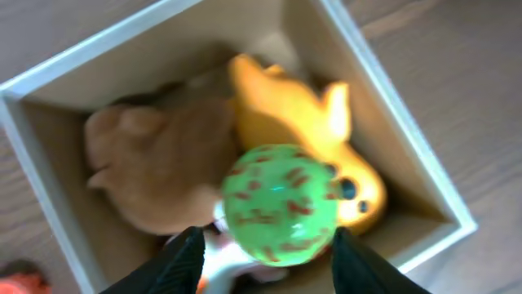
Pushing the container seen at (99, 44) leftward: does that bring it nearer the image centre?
No
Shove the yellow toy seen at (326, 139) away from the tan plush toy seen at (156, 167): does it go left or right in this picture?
Right
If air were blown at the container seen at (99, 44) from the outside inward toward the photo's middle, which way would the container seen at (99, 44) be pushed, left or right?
Right
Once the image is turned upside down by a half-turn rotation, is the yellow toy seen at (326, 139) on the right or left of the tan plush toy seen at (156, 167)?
Left
